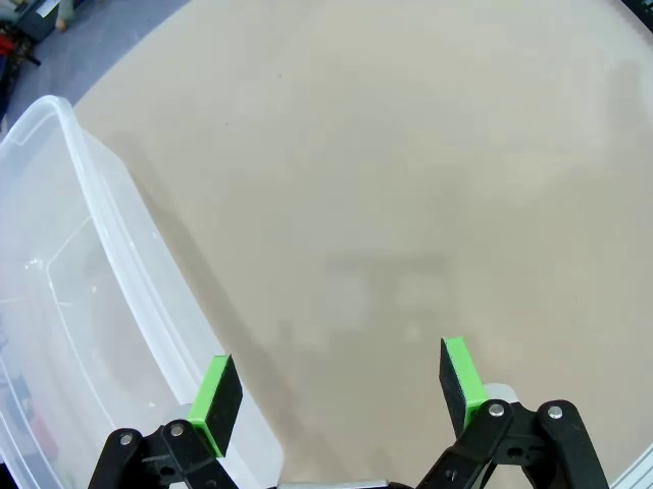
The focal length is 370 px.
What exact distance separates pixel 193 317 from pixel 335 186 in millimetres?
136

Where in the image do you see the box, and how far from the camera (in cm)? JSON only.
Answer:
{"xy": [128, 256], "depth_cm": 17.3}

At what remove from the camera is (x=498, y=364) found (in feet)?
0.747

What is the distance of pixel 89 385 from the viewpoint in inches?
10.86

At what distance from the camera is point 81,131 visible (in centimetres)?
19.3

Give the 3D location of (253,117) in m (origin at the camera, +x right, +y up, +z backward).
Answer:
(-0.058, 0.105, -0.278)

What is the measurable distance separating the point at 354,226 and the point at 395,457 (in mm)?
168

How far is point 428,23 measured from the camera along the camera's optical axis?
26.4 cm

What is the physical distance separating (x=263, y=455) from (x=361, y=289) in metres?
0.128

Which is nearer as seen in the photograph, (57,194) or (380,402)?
(380,402)

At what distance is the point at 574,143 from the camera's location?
0.768 feet

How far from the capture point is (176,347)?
0.537 feet

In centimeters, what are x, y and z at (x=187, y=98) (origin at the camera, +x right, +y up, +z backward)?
(-12.2, 13.4, -29.2)

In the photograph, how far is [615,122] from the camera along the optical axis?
8.99 inches

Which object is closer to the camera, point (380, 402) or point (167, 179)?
point (380, 402)

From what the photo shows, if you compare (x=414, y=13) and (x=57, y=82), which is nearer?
(x=414, y=13)

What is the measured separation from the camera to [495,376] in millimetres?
227

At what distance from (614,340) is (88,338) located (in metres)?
0.439
